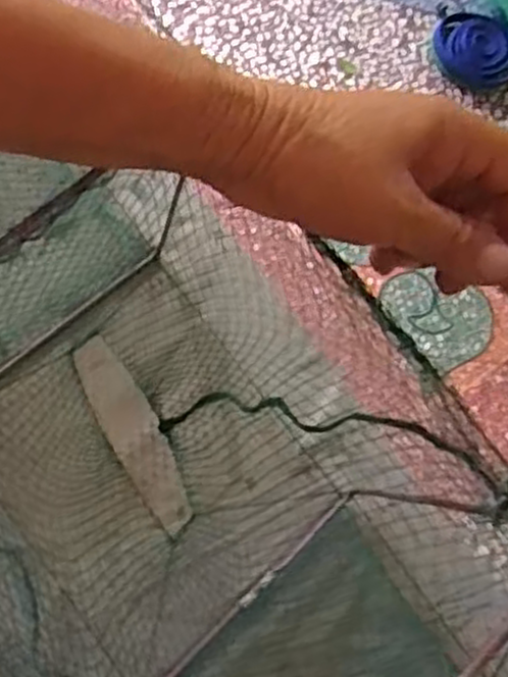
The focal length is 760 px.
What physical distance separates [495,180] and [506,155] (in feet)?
0.036

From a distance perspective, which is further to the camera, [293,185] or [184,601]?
[184,601]

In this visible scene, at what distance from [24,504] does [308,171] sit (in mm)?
363

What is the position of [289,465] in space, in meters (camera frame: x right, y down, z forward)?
(0.023, 0.087, 0.550)

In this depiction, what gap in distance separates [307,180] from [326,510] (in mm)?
346

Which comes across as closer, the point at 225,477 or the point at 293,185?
the point at 293,185

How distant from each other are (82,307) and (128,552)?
0.553 ft

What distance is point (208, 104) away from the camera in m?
0.236

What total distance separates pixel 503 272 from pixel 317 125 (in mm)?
86

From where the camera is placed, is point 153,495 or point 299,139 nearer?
point 299,139

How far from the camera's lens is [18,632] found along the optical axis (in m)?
0.500

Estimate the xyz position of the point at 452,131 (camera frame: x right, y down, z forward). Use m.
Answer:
(0.065, -0.069, 0.257)

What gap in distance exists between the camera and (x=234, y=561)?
0.532 meters

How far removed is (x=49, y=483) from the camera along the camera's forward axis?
0.521 metres

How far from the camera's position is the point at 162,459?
0.532 meters

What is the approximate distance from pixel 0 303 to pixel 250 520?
22.8 cm

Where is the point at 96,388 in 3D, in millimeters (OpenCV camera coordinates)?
(-111, 35, 530)

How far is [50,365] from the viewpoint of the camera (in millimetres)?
525

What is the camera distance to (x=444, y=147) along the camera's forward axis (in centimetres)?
25.8

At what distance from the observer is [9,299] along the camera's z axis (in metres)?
0.515

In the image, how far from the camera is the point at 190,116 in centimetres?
23.7
